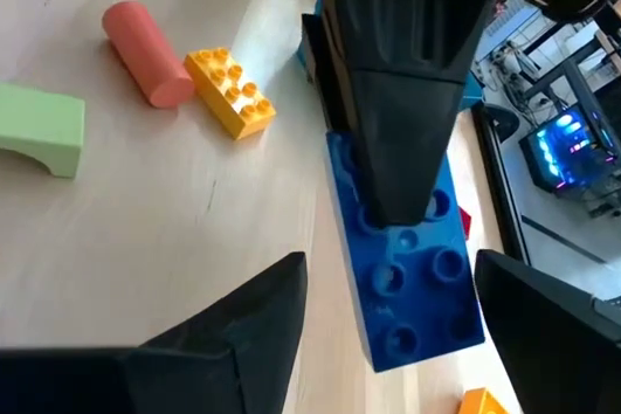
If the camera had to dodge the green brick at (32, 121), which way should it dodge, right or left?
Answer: Right
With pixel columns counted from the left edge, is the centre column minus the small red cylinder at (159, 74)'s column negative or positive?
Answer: Positive
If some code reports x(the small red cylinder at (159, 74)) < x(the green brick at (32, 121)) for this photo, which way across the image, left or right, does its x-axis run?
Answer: Left
